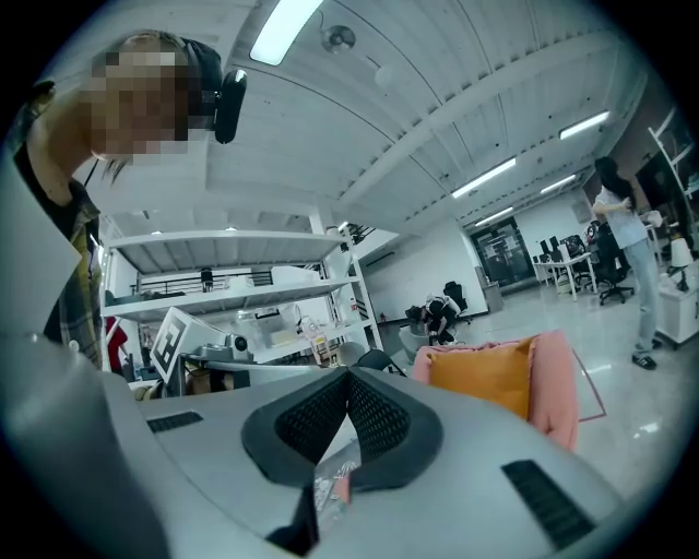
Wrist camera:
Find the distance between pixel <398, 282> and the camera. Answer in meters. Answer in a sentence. It's 5.08 m away.
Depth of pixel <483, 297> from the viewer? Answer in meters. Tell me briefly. Depth: 3.64 m.
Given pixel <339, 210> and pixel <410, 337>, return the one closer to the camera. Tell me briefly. pixel <410, 337>
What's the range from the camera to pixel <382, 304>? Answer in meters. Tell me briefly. Close to 5.48 m.
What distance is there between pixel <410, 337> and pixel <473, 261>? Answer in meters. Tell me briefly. About 3.72 m apart.
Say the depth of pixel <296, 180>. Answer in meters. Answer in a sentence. It's roughly 1.89 m from the lens.
